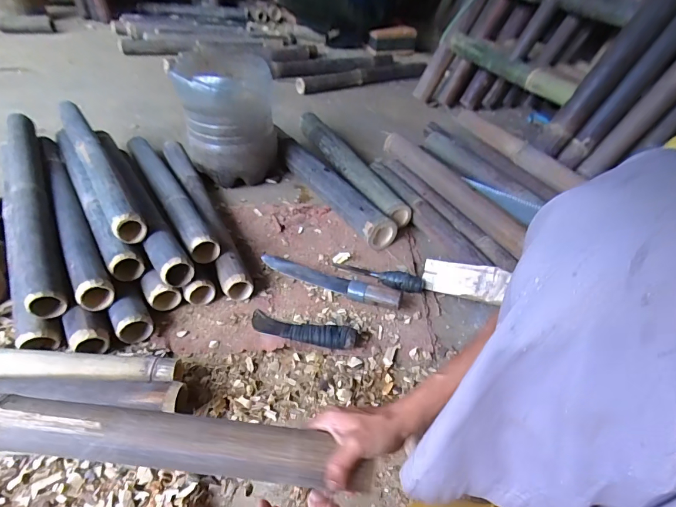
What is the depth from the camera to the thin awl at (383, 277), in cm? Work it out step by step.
Edge pixels: (334, 264), (424, 287)
Real span across the line of sight ≈ 20.1 cm
Span in pixels = √((424 − 334)² + (287 − 264)²) = 93 px
Focal length ≈ 380 px
Depth = focal length × real span ÷ span in pixels = 380 × 20.1 ÷ 93 = 82.1 cm
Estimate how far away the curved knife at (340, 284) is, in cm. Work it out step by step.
Edge pixels: (262, 262), (401, 301)
Real span across the line of sight ≈ 30.7 cm
Span in pixels = √((401 − 262)² + (301 − 262)²) = 144 px
Depth = focal length × real span ÷ span in pixels = 380 × 30.7 ÷ 144 = 81.0 cm
